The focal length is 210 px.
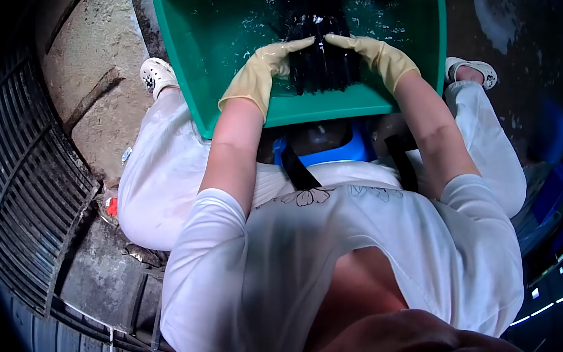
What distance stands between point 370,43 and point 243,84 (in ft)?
0.869

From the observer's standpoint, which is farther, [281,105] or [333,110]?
[281,105]

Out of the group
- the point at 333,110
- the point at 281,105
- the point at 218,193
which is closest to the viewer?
the point at 218,193

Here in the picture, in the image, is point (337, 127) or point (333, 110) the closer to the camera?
point (333, 110)

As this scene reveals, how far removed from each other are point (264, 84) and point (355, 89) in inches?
7.94

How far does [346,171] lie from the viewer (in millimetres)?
322

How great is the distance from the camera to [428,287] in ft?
0.409

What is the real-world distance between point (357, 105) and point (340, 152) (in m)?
0.185

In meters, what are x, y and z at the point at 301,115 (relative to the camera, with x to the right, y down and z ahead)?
(0.037, -0.118, 0.396)

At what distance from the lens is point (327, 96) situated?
426 mm

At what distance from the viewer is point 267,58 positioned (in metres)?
0.376

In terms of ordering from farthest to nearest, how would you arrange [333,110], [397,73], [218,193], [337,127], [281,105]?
[337,127]
[281,105]
[333,110]
[397,73]
[218,193]

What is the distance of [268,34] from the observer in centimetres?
36.5

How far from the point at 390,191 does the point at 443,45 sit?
1.011ft

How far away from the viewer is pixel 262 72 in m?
0.367

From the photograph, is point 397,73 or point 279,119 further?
point 279,119

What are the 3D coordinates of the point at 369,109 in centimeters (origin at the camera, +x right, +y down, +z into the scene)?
(16.9, -12.9, 36.2)

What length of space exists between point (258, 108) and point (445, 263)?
0.347 m

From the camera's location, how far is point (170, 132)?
369 mm

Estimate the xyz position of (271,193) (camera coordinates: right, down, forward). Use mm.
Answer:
(-18, 30, 365)

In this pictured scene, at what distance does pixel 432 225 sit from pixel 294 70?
39.0cm

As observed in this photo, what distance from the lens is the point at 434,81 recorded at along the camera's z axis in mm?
296

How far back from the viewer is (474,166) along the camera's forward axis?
19.4 cm
